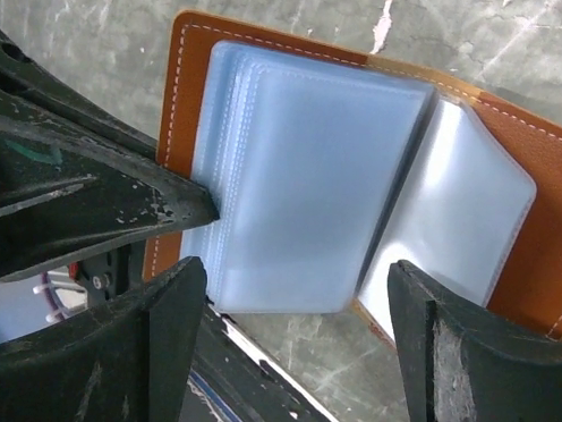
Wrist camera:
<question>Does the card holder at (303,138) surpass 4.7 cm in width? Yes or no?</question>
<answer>yes</answer>
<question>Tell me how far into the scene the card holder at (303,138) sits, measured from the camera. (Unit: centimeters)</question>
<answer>13.3 cm</answer>
